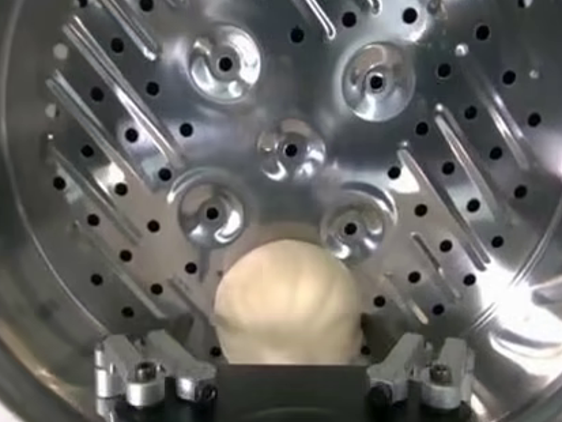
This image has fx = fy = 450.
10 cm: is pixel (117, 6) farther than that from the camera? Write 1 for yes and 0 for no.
1
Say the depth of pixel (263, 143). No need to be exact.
About 22 cm
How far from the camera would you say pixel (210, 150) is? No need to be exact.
About 22 cm
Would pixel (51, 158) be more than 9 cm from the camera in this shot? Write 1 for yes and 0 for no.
1
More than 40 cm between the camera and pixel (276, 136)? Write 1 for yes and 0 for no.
0
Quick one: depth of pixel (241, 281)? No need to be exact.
About 22 cm
